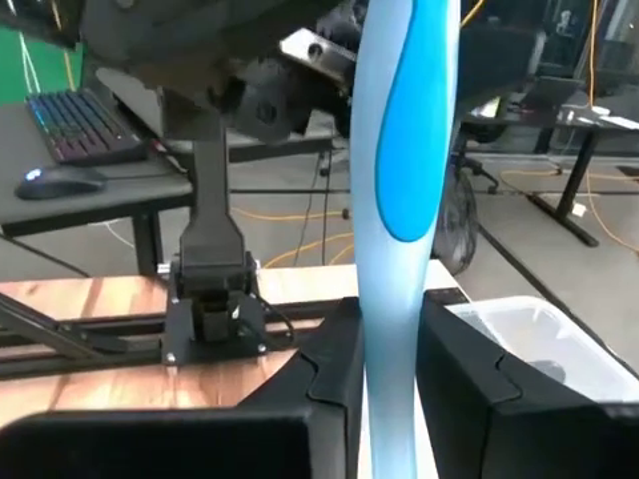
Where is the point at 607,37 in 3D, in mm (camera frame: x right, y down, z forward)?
(2595, -1820, 3664)

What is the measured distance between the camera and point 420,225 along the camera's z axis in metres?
0.089

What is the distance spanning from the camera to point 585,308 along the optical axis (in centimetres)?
210.3

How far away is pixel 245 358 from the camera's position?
0.543m

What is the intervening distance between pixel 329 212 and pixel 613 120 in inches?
69.57

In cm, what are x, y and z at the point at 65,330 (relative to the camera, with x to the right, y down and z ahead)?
(-27.9, 10.1, 49.7)

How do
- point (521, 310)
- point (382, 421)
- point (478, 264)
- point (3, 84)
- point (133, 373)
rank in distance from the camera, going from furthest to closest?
1. point (3, 84)
2. point (478, 264)
3. point (133, 373)
4. point (521, 310)
5. point (382, 421)

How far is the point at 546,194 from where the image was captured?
3.282 meters

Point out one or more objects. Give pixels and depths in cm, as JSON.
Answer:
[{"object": "brush handle", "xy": [400, 200], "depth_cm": 8.8}]

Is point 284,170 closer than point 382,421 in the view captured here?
No

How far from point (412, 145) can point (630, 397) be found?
406mm

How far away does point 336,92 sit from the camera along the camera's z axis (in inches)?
6.91

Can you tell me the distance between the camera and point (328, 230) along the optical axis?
2.522 meters

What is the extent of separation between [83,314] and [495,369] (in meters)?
0.636

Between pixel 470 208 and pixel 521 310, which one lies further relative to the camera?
pixel 470 208

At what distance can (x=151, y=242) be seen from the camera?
1413mm

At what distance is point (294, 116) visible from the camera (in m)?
0.177

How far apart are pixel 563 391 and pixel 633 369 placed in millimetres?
2220
